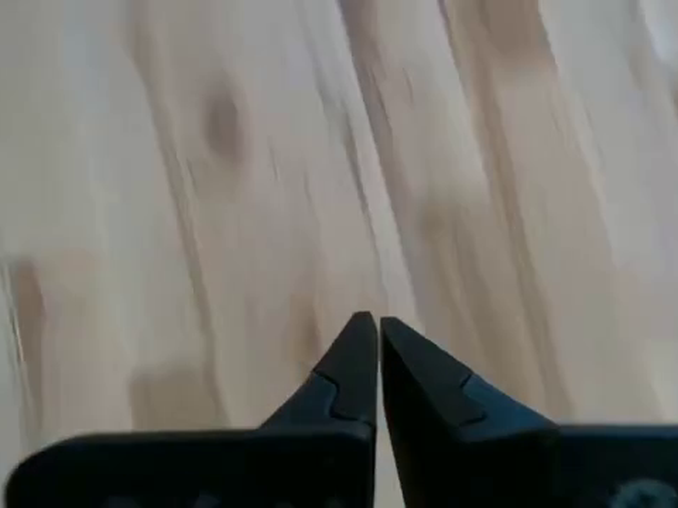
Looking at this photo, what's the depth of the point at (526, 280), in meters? 0.197 m
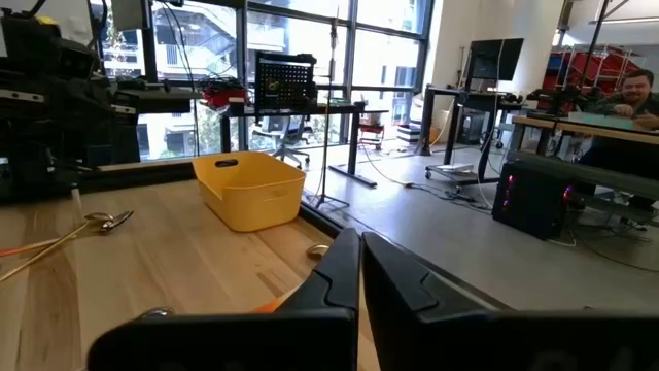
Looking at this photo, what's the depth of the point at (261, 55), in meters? 2.229 m
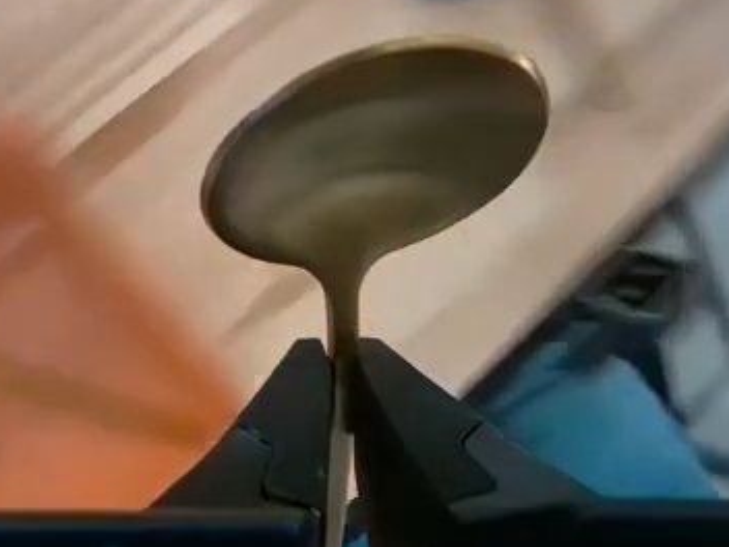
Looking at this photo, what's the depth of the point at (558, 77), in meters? 0.376 m
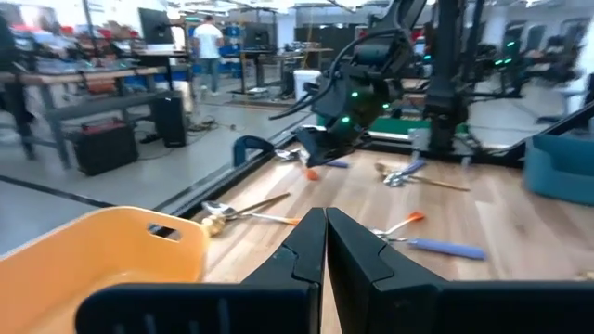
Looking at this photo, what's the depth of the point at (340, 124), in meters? 0.504 m
